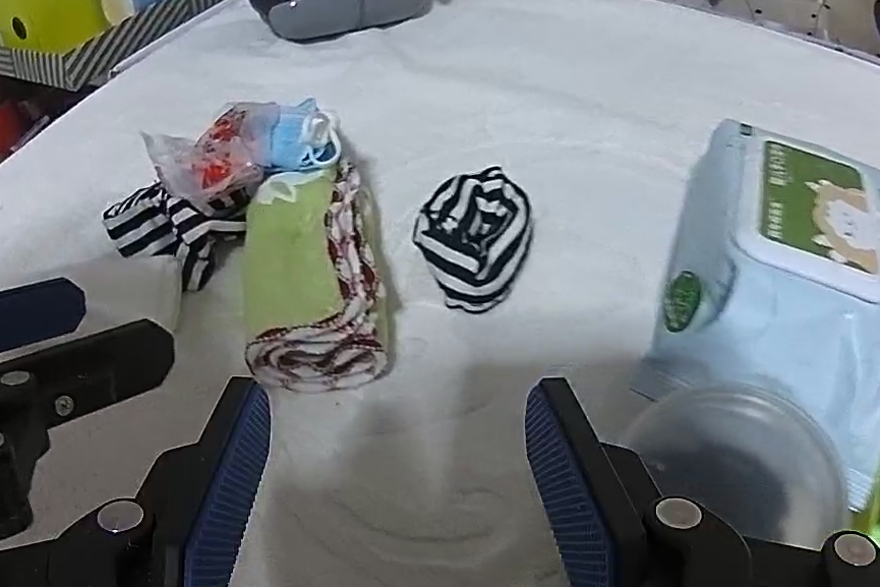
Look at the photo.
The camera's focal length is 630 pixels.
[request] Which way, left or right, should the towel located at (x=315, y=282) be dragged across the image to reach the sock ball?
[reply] right
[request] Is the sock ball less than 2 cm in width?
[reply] No
